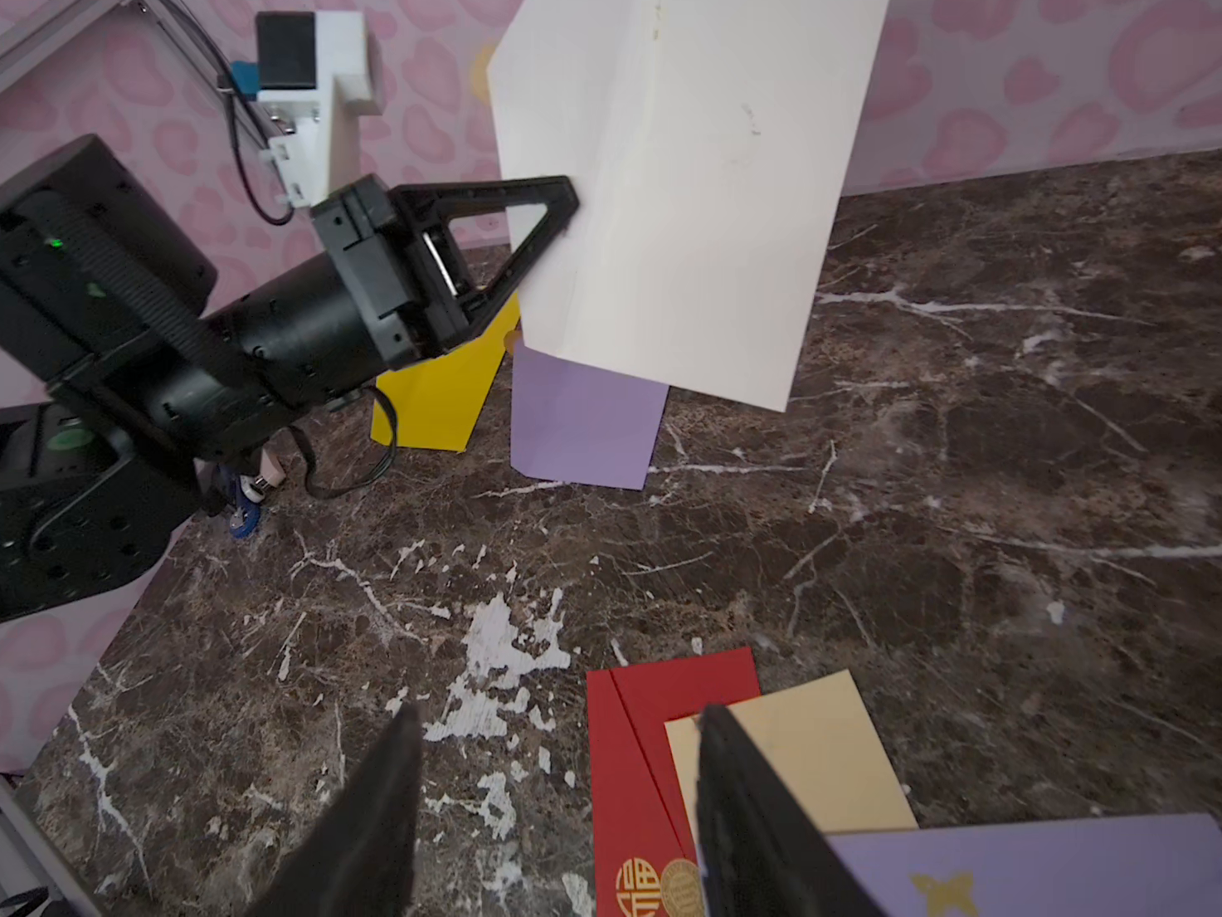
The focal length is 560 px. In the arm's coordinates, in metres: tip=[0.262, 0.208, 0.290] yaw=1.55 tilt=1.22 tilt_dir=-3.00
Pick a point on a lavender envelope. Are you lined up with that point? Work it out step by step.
Lavender envelope: pixel (1122, 866)
Spot straight below the gripper: (782, 882)
Gap right in the picture ≈ 0.142 m
Gap up in the picture ≈ 0.002 m
Picture right, in the arm's axes = (cos(yaw), sin(yaw)) = (cos(1.55), sin(1.55)) = (0.021, 1.000)
Picture up, in the arm's axes = (-sin(yaw), cos(yaw)) = (-1.000, 0.021)
Move = gap right × picture right + gap up × picture up = 0.142 × (0.021, 1.000) + 0.002 × (-1.000, 0.021) = (0.001, 0.142) m
Goal = tip + move = (0.262, 0.208) + (0.001, 0.142) = (0.263, 0.350) m
Length of the move = √(0.001² + 0.142²) = 0.142 m
Lined up (within 0.02 m)? 0.142 ≥ 0.02, so no
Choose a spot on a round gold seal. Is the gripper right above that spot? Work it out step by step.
Round gold seal: pixel (680, 877)
Spot straight below the gripper: (782, 882)
Gap right in the picture ≈ -0.052 m
Gap up in the picture ≈ 0.003 m
Picture right, in the arm's axes = (cos(yaw), sin(yaw)) = (cos(1.55), sin(1.55)) = (0.021, 1.000)
Picture up, in the arm's axes = (-sin(yaw), cos(yaw)) = (-1.000, 0.021)
Move = gap right × picture right + gap up × picture up = -0.052 × (0.021, 1.000) + 0.003 × (-1.000, 0.021) = (-0.004, -0.052) m
Goal = tip + move = (0.262, 0.208) + (-0.004, -0.052) = (0.258, 0.156) m
Length of the move = √((-0.004)² + (-0.052)²) = 0.052 m
Lined up (within 0.02 m)? 0.052 ≥ 0.02, so no
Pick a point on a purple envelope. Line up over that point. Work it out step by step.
Purple envelope: pixel (586, 413)
Spot straight below the gripper: (782, 882)
Gap right in the picture ≈ -0.090 m
Gap up in the picture ≈ 0.314 m
Picture right, in the arm's axes = (cos(yaw), sin(yaw)) = (cos(1.55), sin(1.55)) = (0.021, 1.000)
Picture up, in the arm's axes = (-sin(yaw), cos(yaw)) = (-1.000, 0.021)
Move = gap right × picture right + gap up × picture up = -0.090 × (0.021, 1.000) + 0.314 × (-1.000, 0.021) = (-0.316, -0.083) m
Goal = tip + move = (0.262, 0.208) + (-0.316, -0.083) = (-0.054, 0.125) m
Length of the move = √((-0.316)² + (-0.083)²) = 0.327 m
Lined up before moving (within 0.02 m)? 0.327 ≥ 0.02, so no
